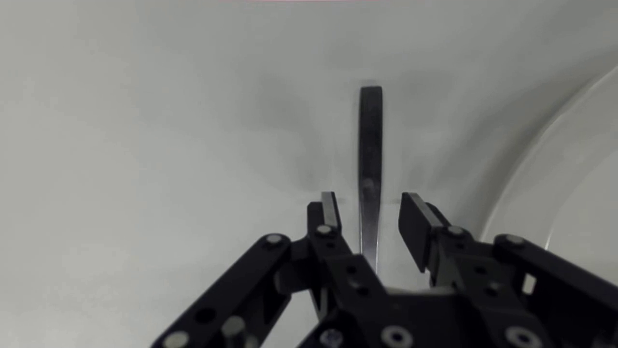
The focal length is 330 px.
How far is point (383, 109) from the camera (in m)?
0.160
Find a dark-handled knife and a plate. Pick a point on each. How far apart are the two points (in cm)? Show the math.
Dark-handled knife: at (370, 136), depth ≈ 16.2 cm
Plate: at (580, 165), depth ≈ 16.5 cm
Gap across the image ≈ 10.6 cm
Depth gap = 16.5 − 16.2 = 0.3 cm
Straight-line distance = √(gap across the image² + depth gap²) = √(10.6² + 0.3²) = 10.6 cm
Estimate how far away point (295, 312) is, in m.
0.202
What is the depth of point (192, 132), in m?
0.164
